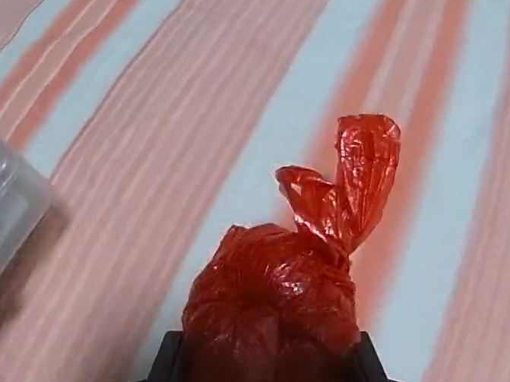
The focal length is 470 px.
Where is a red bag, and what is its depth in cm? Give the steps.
Location: (269, 317)
Endpoints: (192, 288), (358, 337)
Size in the image = √((358 - 192)² + (337 - 288)²) = 173 px
Physical size ≈ 4.6 cm
Depth = focal length · physical size / size in the image = 470 · 4.6 / 173 = 12.5 cm
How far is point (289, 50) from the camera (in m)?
0.220
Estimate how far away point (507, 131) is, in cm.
18.4
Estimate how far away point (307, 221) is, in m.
0.135
